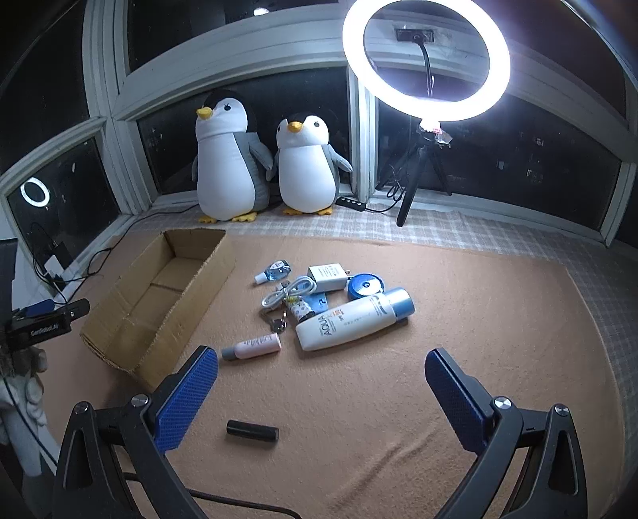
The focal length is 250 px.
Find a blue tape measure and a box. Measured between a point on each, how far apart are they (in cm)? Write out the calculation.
Blue tape measure: at (362, 285), depth ≈ 33.3 cm
Box: at (140, 328), depth ≈ 30.4 cm
Offset in the image plane ≈ 34.5 cm
Depth offset = 33.3 − 30.4 = 2.9 cm
Distance = √(offset in the image plane² + depth offset²) = √(34.5² + 2.9²) = 34.6 cm
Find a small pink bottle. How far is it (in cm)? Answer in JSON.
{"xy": [264, 345], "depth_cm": 26.9}
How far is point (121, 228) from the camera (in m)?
0.59
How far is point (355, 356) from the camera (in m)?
0.27
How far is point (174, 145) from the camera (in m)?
0.56
